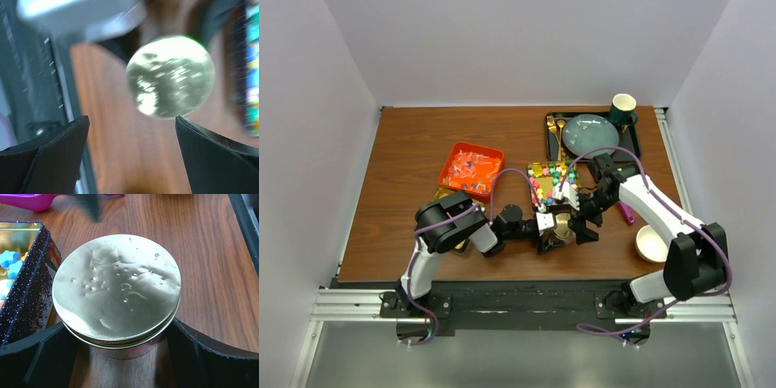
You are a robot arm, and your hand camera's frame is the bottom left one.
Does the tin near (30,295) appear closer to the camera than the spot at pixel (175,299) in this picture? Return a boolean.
False

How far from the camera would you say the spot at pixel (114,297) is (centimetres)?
9.2cm.

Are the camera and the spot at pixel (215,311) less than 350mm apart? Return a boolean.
True

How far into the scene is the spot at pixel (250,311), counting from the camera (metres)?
0.157m.

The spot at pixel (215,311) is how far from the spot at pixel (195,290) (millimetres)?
30mm.

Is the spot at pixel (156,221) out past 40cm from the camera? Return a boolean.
False

